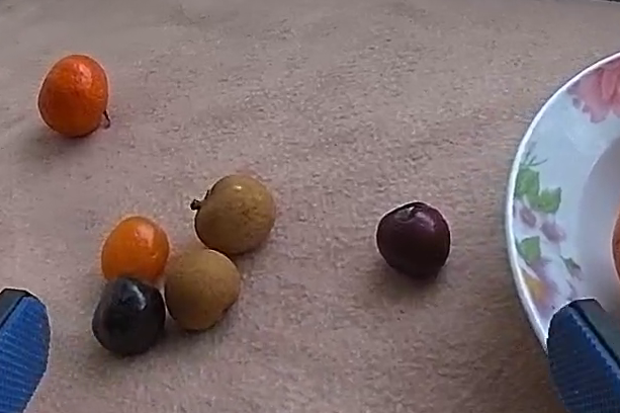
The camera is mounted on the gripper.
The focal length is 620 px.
For reaching the brown fruit @ (201, 278), does the flowered plate @ (595, 137) go up or down in the picture?
Down
Is the flowered plate @ (595, 137) to the right of the brown fruit @ (201, 278) or to the left of it, in the image?
Right
Tell me if the dark red fruit @ (416, 237) is up or down from the flowered plate @ (595, 137) in this photo.
Down
Is the brown fruit @ (201, 278) narrow enough for a 0.06 m grip?
Yes
left or right: which way does the dark red fruit @ (416, 237) go to reach the brown fruit @ (201, 278)?
Left
Hey, quick question: would the dark red fruit @ (416, 237) be too wide for the gripper if the fingers open to 0.04 m?
No
